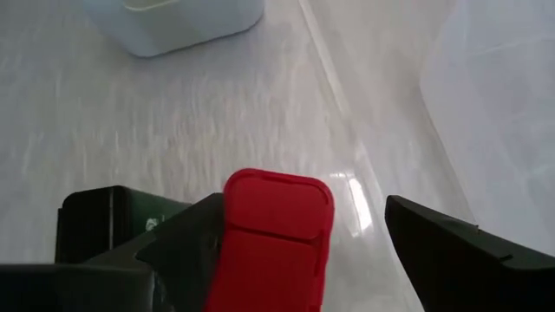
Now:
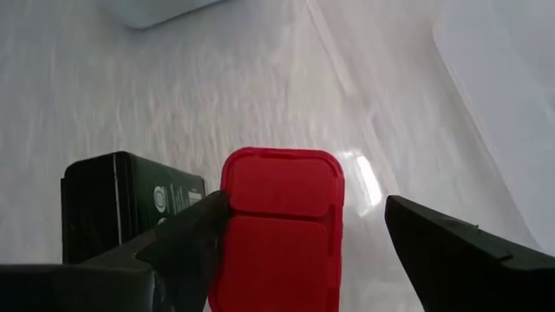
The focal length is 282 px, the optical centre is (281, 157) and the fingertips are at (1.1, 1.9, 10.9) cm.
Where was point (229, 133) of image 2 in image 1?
[222, 162]
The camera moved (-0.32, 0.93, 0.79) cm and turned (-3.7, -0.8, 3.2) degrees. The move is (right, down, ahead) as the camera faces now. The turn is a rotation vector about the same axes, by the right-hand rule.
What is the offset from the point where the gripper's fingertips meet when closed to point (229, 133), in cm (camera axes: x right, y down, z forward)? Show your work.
Same point in image 1: (222, 162)
Lens distortion: small
Without the rotation = (222, 162) rotated by (3.7, 0.8, -3.2) degrees = (226, 147)
Parallax in y = 147 - 133 = 14 px
Pixels from centre = 147 - 157 = -10 px
Depth = (focal length · move down - pixels from centre · move ahead) / parallax = (282 · 0.93 - (-10) · 0.79) / 14 = (262.26 - (-7.9)) / 14 = 270.16 / 14 = 19.3 cm
Right of the camera = (x - centre x) · depth / focal length = (229 - 281) · 19.3 / 282 = -3.6 cm
Down from the camera = (y - centre y) · depth / focal length = (133 - 157) · 19.3 / 282 = -1.6 cm
From the fingertips = (right, down, depth) - fingertips = (-3.6, -1.6, 19.3) - (1.1, 1.9, 10.9) = (-4.7, -3.5, 8.4) cm
Between the fingers? no
